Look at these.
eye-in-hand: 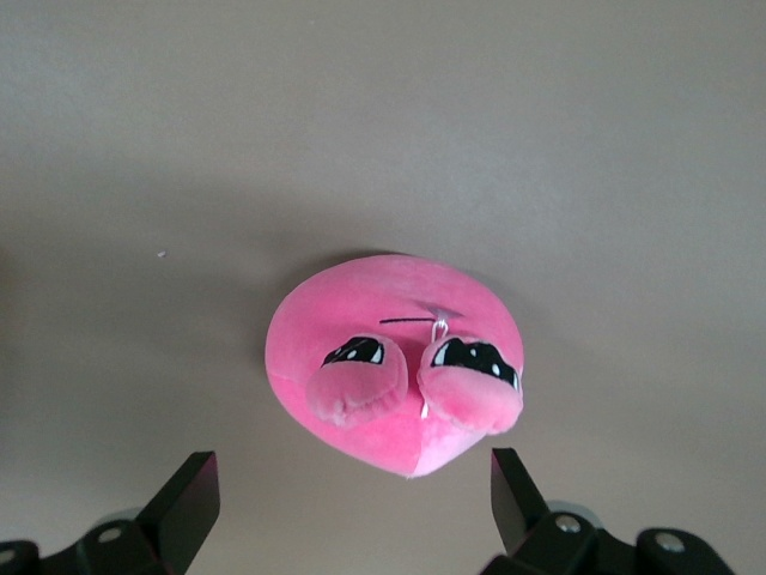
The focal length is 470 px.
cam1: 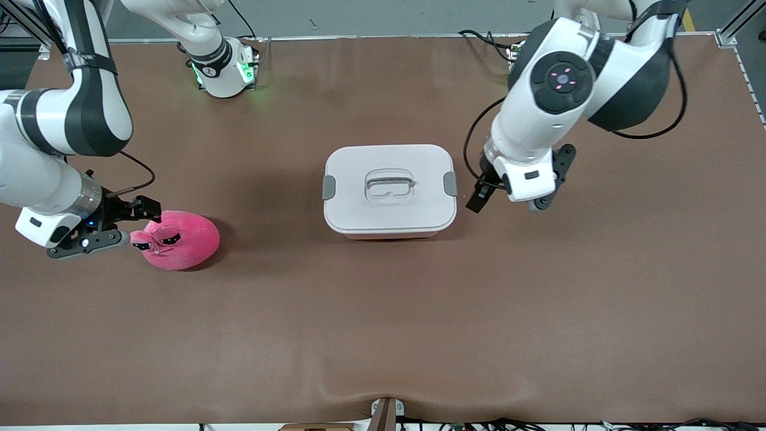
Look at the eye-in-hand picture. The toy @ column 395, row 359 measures 164 millimeters across.
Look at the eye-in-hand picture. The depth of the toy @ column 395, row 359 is 237 millimeters.
